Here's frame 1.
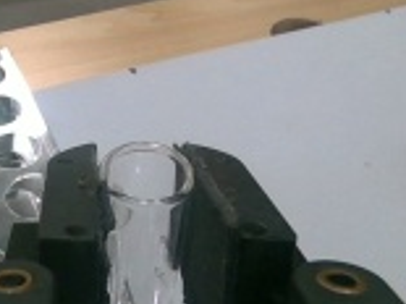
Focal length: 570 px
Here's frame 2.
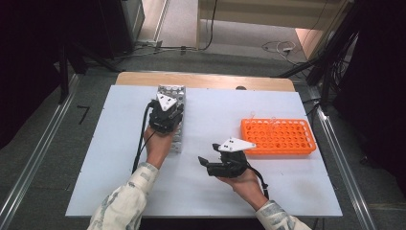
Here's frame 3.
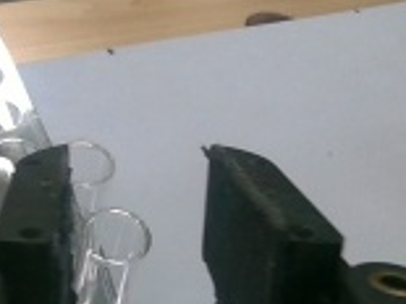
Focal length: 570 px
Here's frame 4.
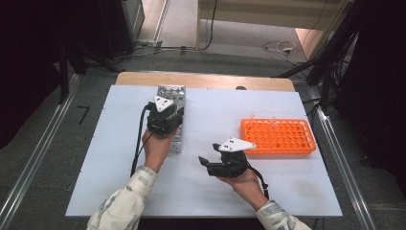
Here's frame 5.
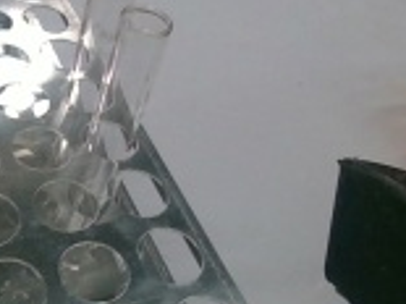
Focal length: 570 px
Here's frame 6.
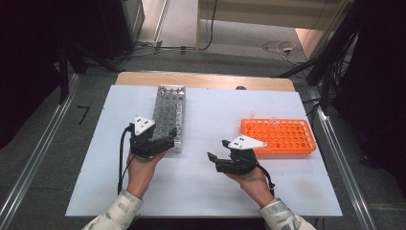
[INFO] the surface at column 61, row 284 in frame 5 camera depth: 14.1 cm.
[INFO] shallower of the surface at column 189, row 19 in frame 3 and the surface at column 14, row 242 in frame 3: The surface at column 14, row 242 in frame 3.
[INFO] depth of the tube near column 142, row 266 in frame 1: 9.8 cm.
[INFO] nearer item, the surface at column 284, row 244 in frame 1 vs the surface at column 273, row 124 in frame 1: The surface at column 284, row 244 in frame 1.
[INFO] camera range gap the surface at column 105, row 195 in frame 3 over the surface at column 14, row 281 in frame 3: 20.0 cm.
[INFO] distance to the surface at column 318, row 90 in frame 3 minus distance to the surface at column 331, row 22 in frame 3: -6.3 cm.
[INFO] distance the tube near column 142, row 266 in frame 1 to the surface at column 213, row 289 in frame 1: 1.6 cm.
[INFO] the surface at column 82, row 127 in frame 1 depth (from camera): 31.2 cm.
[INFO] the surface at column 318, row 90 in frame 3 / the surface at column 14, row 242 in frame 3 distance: 32.1 cm.
